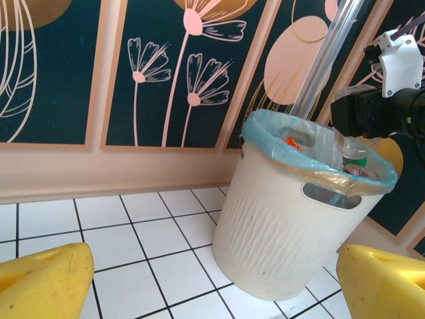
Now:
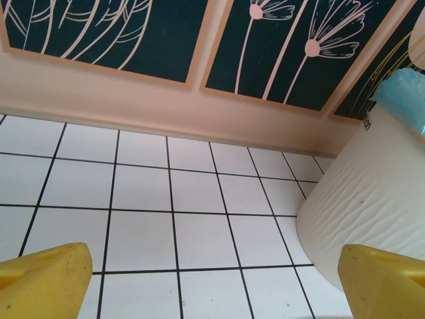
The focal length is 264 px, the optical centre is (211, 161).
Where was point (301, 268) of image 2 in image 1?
[223, 290]
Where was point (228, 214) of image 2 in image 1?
[148, 260]
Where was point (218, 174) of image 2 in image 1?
[133, 223]
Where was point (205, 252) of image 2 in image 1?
[131, 303]
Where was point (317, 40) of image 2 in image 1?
[195, 92]
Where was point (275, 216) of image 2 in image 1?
[193, 249]
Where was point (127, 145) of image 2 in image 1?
[29, 217]
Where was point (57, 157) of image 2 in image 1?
out of view
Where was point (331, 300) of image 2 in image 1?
[253, 309]
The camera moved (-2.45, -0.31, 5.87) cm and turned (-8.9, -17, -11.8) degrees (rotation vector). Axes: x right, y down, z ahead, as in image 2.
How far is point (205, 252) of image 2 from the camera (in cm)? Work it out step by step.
Same point in image 1: (131, 303)
Lens distortion: small
Without the rotation = (131, 303) rotated by (8.9, 17, 11.8) degrees = (194, 239)
Disparity in y = 239 - 252 = -13 px
Pixels from centre = 239 - 161 = 78 px
Depth = (focal length * move down - pixels from centre * move ahead) / disparity = (264 * (-0.31) - 78 * 5.87) / (-13) = (-81.84 - 457.86) / (-13) = -539.7 / (-13) = 41.5 cm
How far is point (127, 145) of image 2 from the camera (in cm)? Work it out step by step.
Same point in image 1: (29, 217)
Lens distortion: small
Without the rotation = (29, 217) rotated by (8.9, 17, 11.8) degrees = (126, 145)
Disparity in x = 126 - 127 = -1 px, too small to triangulate
Estimated depth: about 52.2 cm
